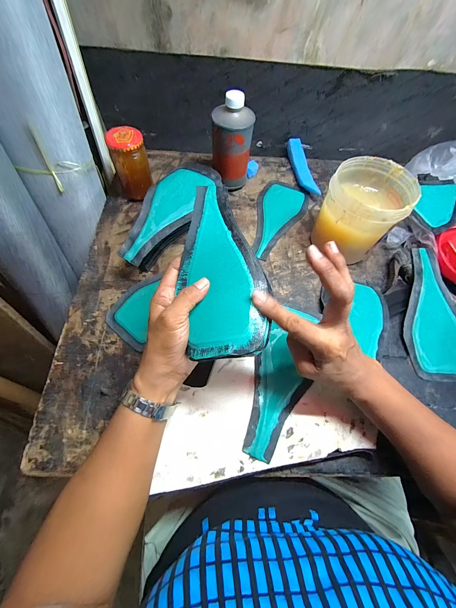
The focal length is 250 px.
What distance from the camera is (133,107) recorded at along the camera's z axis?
1.809ft

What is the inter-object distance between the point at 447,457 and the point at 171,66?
29.35 inches

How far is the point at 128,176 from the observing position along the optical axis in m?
0.442

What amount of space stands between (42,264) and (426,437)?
617mm

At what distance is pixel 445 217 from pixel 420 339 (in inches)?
9.52

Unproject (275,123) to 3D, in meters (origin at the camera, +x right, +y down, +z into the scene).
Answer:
(0.107, -0.405, 0.559)

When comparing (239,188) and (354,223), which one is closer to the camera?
(354,223)

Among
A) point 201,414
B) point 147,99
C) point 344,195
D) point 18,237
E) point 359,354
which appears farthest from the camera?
point 147,99

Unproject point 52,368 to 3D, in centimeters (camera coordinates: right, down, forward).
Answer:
(-24.0, 8.9, 34.1)

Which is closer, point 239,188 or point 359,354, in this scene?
point 359,354

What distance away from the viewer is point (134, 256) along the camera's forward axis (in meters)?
0.376

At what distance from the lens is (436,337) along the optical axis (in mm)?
383

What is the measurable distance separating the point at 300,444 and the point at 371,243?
12.43 inches

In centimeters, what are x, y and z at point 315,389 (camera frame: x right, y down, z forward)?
(11.6, 11.3, 32.7)

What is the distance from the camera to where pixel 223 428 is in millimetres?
302

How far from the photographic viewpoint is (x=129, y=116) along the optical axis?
566 mm

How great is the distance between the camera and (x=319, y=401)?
0.322 metres

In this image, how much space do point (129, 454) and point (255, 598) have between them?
14.3 centimetres

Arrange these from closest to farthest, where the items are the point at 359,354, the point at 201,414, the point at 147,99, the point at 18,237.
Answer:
the point at 359,354 < the point at 201,414 < the point at 18,237 < the point at 147,99

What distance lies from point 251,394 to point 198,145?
586mm

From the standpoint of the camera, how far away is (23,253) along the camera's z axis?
0.424m

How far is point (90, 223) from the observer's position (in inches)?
18.66

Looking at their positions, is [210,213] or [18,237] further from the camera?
[18,237]
